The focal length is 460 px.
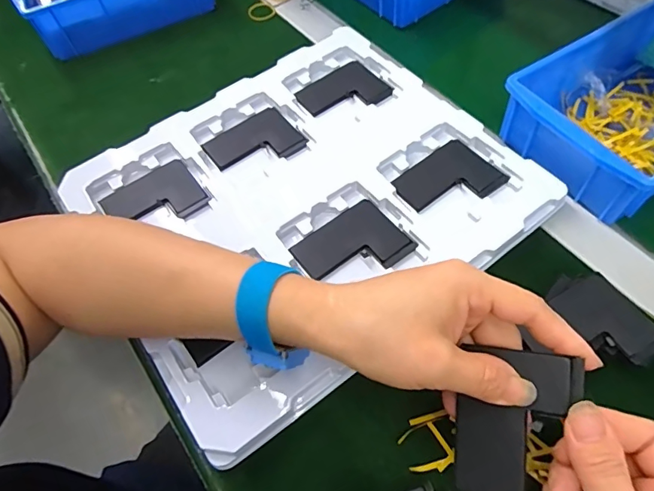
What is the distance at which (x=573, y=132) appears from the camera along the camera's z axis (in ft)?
1.11

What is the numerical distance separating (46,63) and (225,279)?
404mm

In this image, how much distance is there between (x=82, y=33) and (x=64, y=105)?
86 millimetres

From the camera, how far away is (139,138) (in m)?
0.41

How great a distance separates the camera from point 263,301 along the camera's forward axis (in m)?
0.25

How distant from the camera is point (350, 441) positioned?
29.3cm

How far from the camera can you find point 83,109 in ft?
1.52

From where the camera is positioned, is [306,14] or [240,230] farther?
[306,14]

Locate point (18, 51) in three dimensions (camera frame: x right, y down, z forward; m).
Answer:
(-0.340, -0.214, 0.512)

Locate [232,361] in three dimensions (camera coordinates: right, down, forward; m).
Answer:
(-0.065, 0.079, 0.317)

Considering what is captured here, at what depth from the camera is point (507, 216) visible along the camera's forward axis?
0.35 m

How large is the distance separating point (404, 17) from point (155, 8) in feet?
0.89

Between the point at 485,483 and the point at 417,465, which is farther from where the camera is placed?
the point at 417,465

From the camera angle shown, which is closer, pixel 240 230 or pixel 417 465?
pixel 417 465

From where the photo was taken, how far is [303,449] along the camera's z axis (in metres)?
0.29

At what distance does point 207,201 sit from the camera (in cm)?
38.4

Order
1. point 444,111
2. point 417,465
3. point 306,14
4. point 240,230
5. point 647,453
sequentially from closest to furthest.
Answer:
1. point 647,453
2. point 417,465
3. point 240,230
4. point 444,111
5. point 306,14

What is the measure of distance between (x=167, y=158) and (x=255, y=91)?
0.350ft

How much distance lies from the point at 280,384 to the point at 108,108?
0.34 metres

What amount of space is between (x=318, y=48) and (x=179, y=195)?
0.21m

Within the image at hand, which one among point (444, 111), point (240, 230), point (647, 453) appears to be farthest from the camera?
point (444, 111)

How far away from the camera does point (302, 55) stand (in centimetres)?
46.0

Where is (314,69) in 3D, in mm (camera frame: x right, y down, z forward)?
(-12, -174, 459)
